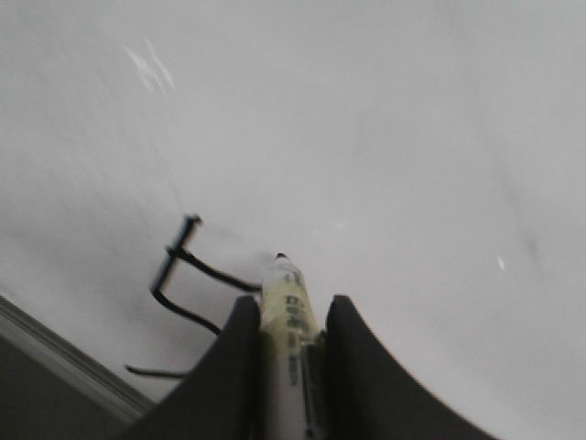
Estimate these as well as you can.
How far is the point at (533, 252) to the point at (185, 97) (inches)? 6.1
Find the depth of the point at (533, 252). Report lengths in inches. 6.9
What distance is the point at (483, 343) from the camera at (inches)? 7.3
camera to the point at (418, 258) distance pls
Report lengths in inches. 7.3
